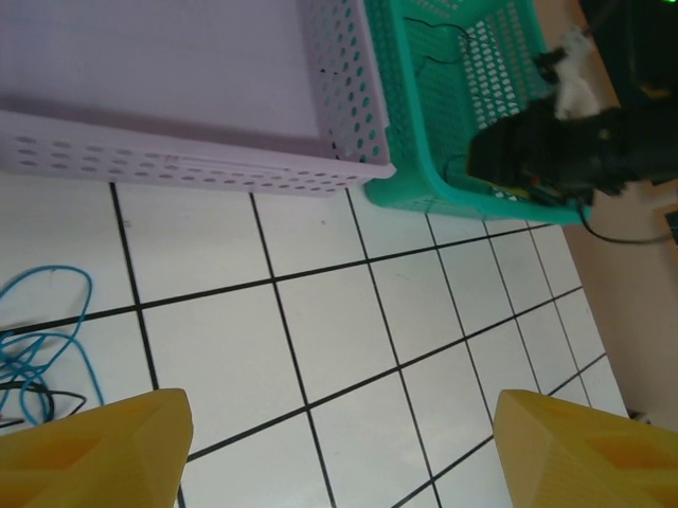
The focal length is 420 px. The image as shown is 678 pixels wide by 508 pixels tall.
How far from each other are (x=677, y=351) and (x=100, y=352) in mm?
708

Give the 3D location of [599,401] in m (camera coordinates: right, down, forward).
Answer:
(0.350, 0.194, 0.553)

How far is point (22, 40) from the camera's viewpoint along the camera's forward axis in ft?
0.873

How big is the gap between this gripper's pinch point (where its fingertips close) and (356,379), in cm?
26.2

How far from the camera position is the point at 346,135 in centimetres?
36.2

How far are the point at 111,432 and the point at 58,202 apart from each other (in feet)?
0.778

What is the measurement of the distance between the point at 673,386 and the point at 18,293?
0.766 metres

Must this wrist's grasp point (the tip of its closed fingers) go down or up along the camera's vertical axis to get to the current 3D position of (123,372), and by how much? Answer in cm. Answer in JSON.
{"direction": "down", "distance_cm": 3.6}

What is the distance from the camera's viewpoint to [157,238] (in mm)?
285

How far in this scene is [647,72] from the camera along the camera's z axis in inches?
10.81

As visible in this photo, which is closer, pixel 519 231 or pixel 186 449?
pixel 186 449

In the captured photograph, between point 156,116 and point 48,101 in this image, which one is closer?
point 48,101

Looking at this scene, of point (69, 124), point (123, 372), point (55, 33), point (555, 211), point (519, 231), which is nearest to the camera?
point (69, 124)

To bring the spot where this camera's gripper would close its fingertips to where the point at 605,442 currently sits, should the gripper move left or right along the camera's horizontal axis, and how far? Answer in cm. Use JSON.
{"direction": "right", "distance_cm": 4.4}

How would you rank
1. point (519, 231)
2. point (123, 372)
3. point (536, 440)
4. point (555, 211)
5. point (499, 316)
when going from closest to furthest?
point (536, 440)
point (123, 372)
point (555, 211)
point (499, 316)
point (519, 231)

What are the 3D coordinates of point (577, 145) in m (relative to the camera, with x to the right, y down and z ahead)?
(0.185, -0.085, 0.319)

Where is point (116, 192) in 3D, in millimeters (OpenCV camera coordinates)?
(-148, -43, 278)

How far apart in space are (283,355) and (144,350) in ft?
0.321

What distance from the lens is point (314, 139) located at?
38.6cm

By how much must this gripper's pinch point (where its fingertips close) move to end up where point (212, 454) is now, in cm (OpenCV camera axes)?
(-8.2, 9.4, 17.5)

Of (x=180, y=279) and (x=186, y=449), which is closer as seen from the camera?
(x=186, y=449)

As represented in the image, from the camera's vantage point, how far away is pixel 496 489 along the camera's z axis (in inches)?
15.84

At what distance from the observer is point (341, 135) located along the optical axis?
37.0 centimetres

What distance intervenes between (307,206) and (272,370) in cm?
14.2

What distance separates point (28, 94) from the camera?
25.9cm

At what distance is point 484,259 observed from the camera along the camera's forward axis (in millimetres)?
493

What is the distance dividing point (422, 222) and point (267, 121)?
0.191 metres
